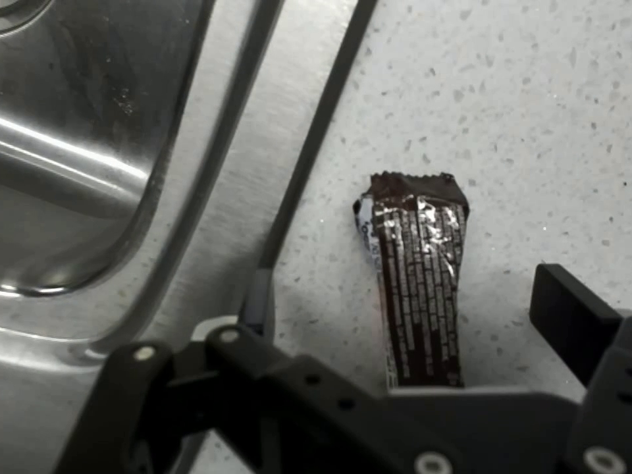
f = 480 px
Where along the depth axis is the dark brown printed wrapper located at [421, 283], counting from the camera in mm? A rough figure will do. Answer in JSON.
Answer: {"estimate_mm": 152}
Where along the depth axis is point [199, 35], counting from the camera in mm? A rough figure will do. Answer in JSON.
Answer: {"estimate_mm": 167}
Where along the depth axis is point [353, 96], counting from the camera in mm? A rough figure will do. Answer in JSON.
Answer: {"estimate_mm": 165}
